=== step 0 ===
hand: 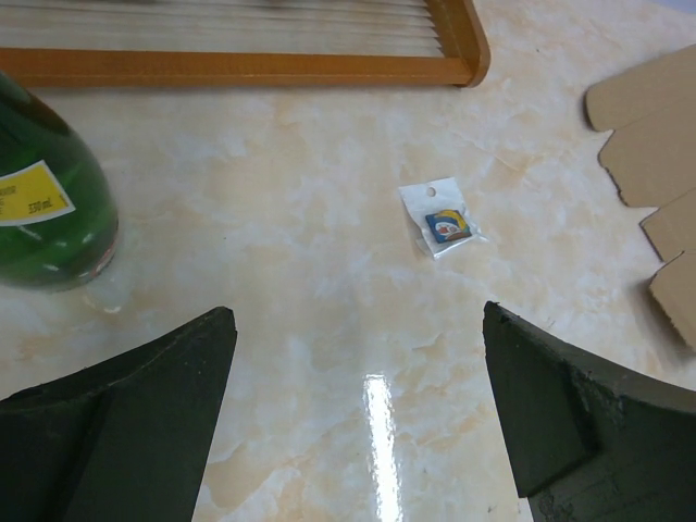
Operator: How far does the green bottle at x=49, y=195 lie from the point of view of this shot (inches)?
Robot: around 5.6 in
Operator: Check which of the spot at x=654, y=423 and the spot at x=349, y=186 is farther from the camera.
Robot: the spot at x=349, y=186
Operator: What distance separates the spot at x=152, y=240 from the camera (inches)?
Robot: around 9.8 in
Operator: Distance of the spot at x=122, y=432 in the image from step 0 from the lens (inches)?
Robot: around 3.1 in
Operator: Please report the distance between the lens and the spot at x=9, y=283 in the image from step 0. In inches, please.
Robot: around 7.4 in
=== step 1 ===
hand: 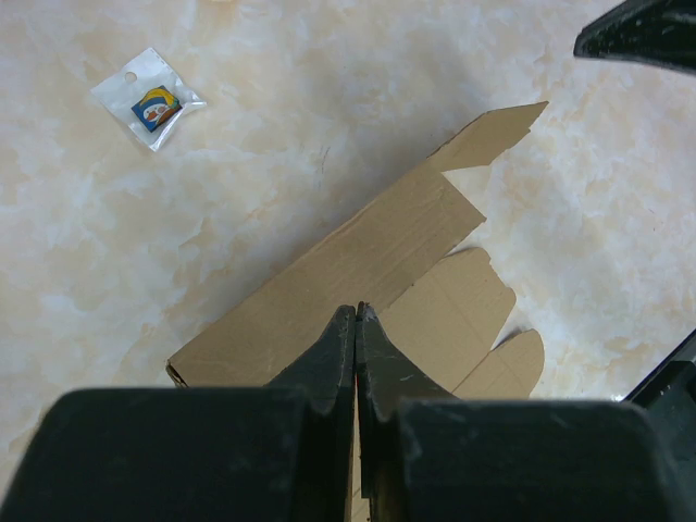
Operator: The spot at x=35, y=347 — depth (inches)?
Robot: around 10.0 in
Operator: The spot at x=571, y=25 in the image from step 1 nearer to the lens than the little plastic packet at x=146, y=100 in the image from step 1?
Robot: no
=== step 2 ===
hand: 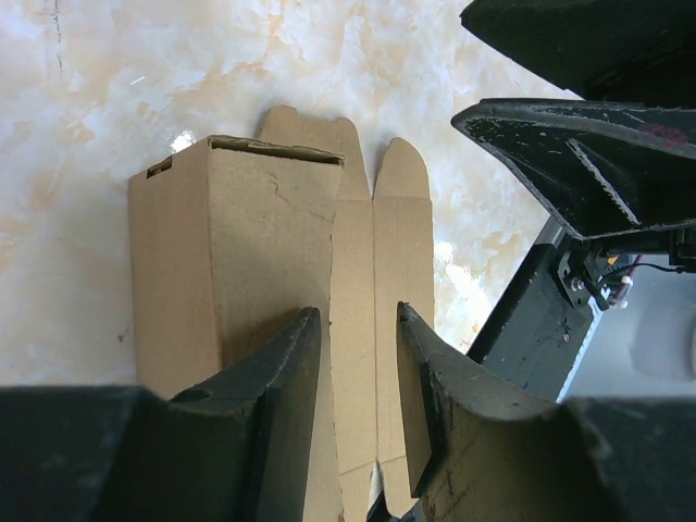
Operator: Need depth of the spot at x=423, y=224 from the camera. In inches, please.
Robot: around 11.8 in
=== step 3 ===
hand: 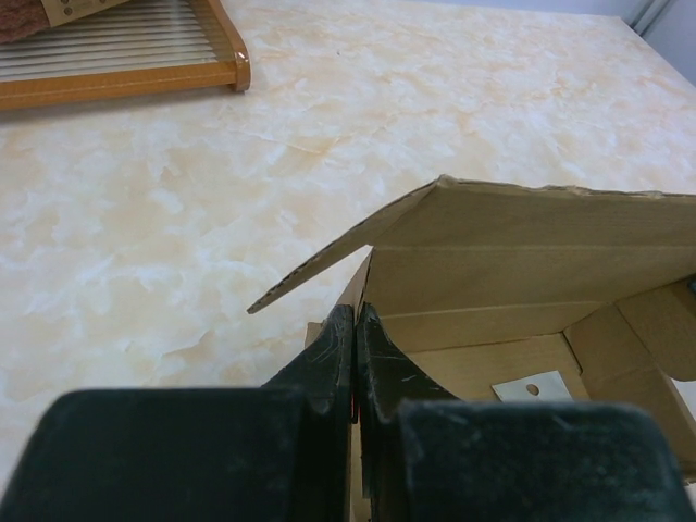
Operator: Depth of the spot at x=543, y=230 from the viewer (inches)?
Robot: around 5.5 in
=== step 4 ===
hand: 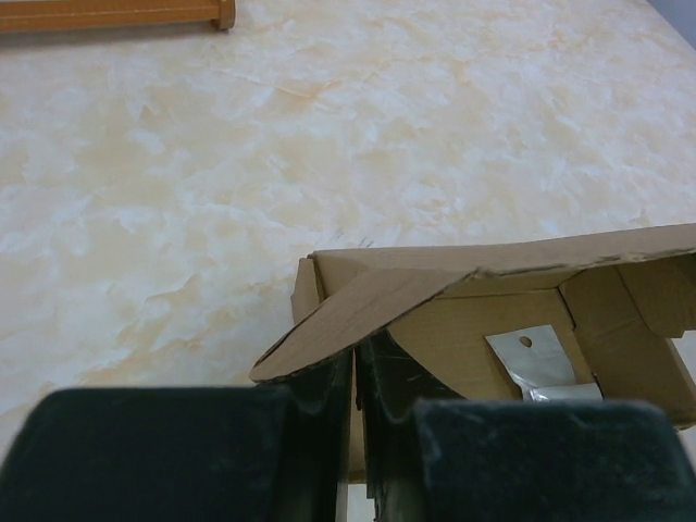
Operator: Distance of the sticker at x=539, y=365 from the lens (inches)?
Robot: around 9.8 in
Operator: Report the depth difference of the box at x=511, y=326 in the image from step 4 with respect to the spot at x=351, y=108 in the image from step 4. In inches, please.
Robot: around -2.7 in
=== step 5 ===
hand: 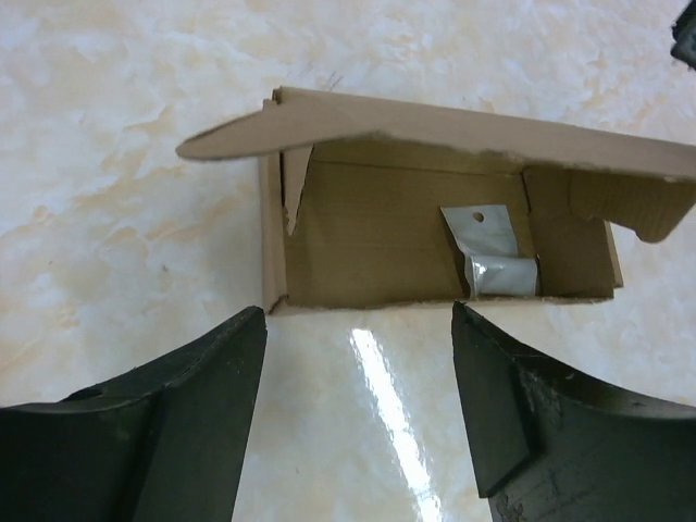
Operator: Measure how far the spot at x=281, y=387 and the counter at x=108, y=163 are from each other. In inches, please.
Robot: around 5.5 in
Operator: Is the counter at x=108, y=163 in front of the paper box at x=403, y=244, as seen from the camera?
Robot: yes
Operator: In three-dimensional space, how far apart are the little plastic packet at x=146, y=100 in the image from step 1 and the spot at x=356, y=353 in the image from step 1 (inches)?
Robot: around 10.3 in
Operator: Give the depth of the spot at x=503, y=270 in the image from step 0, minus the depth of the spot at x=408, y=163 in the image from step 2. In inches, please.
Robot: 1.8 in
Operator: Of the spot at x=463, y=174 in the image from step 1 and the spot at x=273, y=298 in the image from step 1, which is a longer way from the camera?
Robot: the spot at x=463, y=174 in the image from step 1
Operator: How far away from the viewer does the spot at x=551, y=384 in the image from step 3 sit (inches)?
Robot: around 10.3 in
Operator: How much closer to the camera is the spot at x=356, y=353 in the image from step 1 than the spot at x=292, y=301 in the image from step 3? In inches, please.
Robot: 6.3 in
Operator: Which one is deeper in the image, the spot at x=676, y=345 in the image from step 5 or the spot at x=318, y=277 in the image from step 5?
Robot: the spot at x=676, y=345 in the image from step 5
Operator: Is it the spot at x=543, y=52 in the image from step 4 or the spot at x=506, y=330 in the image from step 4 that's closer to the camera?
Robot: the spot at x=506, y=330 in the image from step 4
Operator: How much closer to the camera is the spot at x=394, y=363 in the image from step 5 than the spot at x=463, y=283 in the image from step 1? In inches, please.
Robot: 4.4 in
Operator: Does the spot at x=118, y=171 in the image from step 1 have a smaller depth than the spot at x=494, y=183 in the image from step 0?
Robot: yes
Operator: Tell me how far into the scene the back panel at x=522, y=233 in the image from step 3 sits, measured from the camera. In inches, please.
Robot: around 5.5 in
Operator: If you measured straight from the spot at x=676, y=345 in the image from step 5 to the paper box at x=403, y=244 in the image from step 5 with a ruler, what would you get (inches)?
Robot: around 8.6 in
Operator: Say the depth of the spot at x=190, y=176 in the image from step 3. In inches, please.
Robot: around 11.7 in
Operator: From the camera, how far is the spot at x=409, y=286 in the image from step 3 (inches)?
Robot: around 6.6 in
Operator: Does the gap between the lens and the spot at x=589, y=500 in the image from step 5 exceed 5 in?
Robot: no
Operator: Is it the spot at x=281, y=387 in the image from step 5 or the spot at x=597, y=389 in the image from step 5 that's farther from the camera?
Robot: the spot at x=281, y=387 in the image from step 5
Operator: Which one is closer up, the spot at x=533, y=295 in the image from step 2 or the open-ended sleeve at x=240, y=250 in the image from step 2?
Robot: the open-ended sleeve at x=240, y=250 in the image from step 2
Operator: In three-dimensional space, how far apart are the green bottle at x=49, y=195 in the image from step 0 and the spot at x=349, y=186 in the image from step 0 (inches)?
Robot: around 7.6 in
